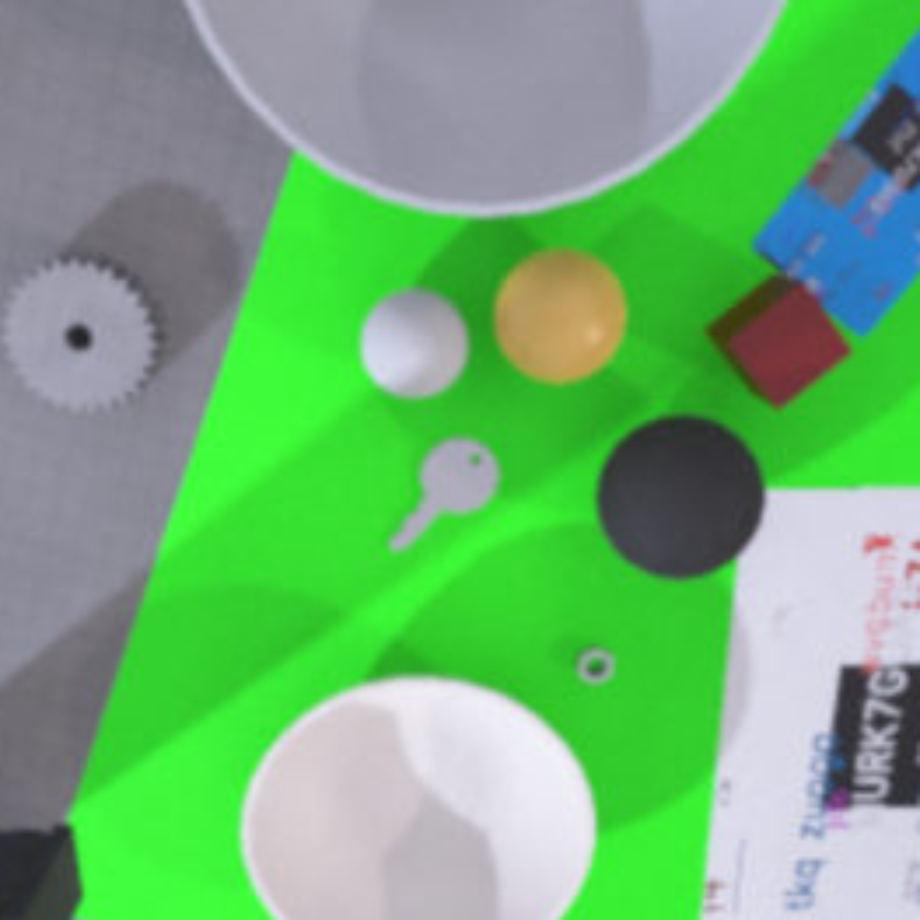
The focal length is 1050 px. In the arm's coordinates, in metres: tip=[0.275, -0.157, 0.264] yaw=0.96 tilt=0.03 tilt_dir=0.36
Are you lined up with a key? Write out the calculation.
Key: pixel (449, 484)
Where the gripper would land: (440, 385)
Error right in the image ≈ 0.003 m
Error up in the image ≈ -0.042 m
Image right, in the arm's axes = (cos(yaw), sin(yaw)) = (cos(0.96), sin(0.96)) = (0.574, 0.819)
Image up, in the arm's axes = (-sin(yaw), cos(yaw)) = (-0.819, 0.574)
Move = error right * image right + error up * image up = 0.003 * (0.574, 0.819) + (-0.042) * (-0.819, 0.574) = (0.036, -0.022) m
New position = tip + move = (0.275, -0.157) + (0.036, -0.022) = (0.311, -0.179) m
Length of the move = sqrt(0.036^2 + (-0.022)^2) = 0.042 m
Lined up (within 0.02 m)? 0.042 >= 0.02, so no
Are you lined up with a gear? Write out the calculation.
Gear: pixel (64, 344)
Where the gripper would land: (440, 385)
Error right in the image ≈ -0.125 m
Error up in the image ≈ 0.014 m
Image right, in the arm's axes = (cos(yaw), sin(yaw)) = (cos(0.96), sin(0.96)) = (0.574, 0.819)
Image up, in the arm's axes = (-sin(yaw), cos(yaw)) = (-0.819, 0.574)
Move = error right * image right + error up * image up = -0.125 * (0.574, 0.819) + 0.014 * (-0.819, 0.574) = (-0.083, -0.094) m
New position = tip + move = (0.275, -0.157) + (-0.083, -0.094) = (0.192, -0.251) m
Length of the move = sqrt((-0.083)^2 + (-0.094)^2) = 0.125 m
Lined up (within 0.02 m)? 0.125 >= 0.02, so no
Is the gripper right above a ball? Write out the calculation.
Ball: pixel (414, 344)
Where the gripper would land: (440, 385)
Error right in the image ≈ -0.009 m
Error up in the image ≈ 0.014 m
Image right, in the arm's axes = (cos(yaw), sin(yaw)) = (cos(0.96), sin(0.96)) = (0.574, 0.819)
Image up, in the arm's axes = (-sin(yaw), cos(yaw)) = (-0.819, 0.574)
Move = error right * image right + error up * image up = -0.009 * (0.574, 0.819) + 0.014 * (-0.819, 0.574) = (-0.017, 0.001) m
New position = tip + move = (0.275, -0.157) + (-0.017, 0.001) = (0.258, -0.156) m
Length of the move = sqrt((-0.017)^2 + 0.001^2) = 0.017 m
Lined up (within 0.02 m)? 0.017 < 0.02, so yes
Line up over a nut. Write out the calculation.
Nut: pixel (592, 673)
Where the gripper would land: (440, 385)
Error right in the image ≈ 0.059 m
Error up in the image ≈ -0.119 m
Image right, in the arm's axes = (cos(yaw), sin(yaw)) = (cos(0.96), sin(0.96)) = (0.574, 0.819)
Image up, in the arm's axes = (-sin(yaw), cos(yaw)) = (-0.819, 0.574)
Move = error right * image right + error up * image up = 0.059 * (0.574, 0.819) + (-0.119) * (-0.819, 0.574) = (0.131, -0.020) m
New position = tip + move = (0.275, -0.157) + (0.131, -0.020) = (0.406, -0.177) m
Length of the move = sqrt(0.131^2 + (-0.020)^2) = 0.133 m
Lined up already (within 0.02 m)? 0.133 >= 0.02, so no
